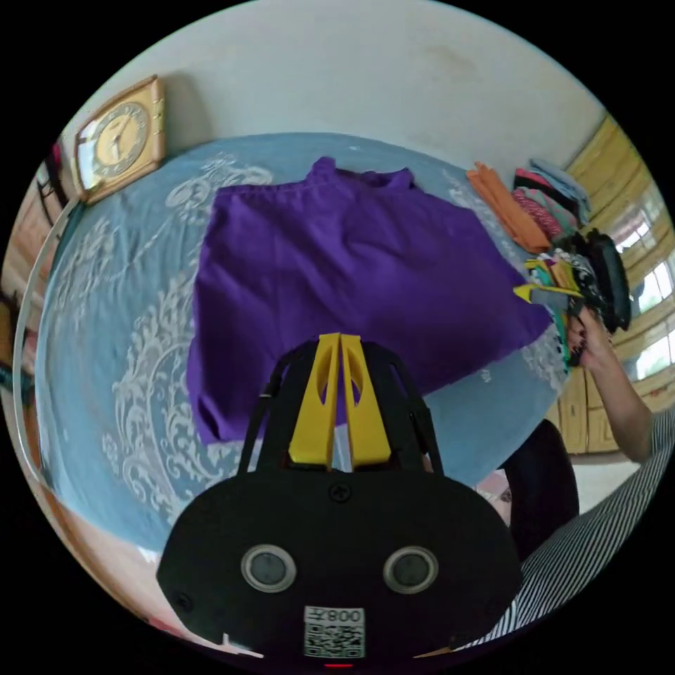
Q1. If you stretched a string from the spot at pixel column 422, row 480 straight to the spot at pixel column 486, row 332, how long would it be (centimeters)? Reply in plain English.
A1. About 43.1 centimeters apart.

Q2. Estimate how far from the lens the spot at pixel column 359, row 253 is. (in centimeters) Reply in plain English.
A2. I'd estimate 35.9 centimeters.

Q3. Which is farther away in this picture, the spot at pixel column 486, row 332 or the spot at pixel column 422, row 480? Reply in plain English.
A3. The spot at pixel column 486, row 332 lies farther out.

